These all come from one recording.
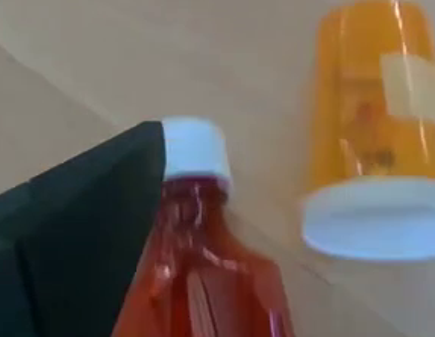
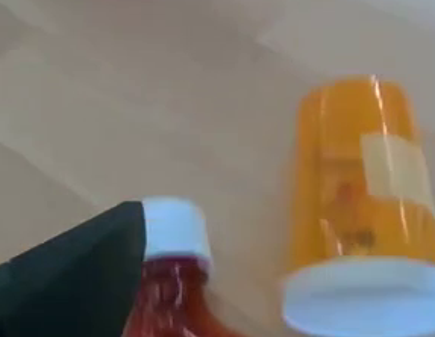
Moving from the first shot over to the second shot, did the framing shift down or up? up
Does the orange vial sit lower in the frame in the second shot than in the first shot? yes
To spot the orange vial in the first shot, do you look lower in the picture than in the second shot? no
